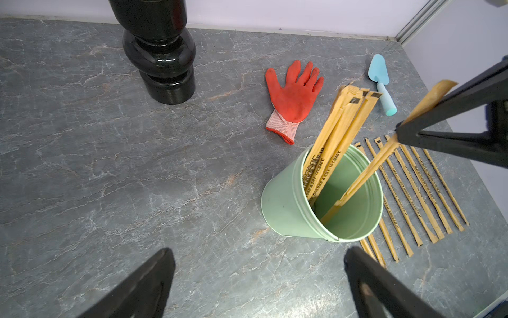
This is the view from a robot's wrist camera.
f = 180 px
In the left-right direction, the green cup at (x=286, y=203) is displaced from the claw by 36 mm to the right.
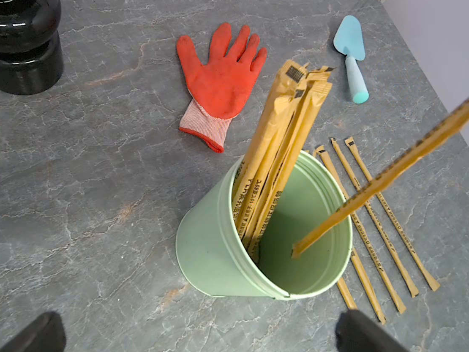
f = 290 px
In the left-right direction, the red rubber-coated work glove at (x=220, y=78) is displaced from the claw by 39 mm to the right.
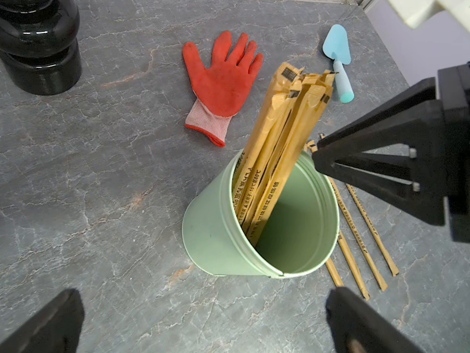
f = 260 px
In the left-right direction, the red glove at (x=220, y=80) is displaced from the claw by 36 mm to the right.
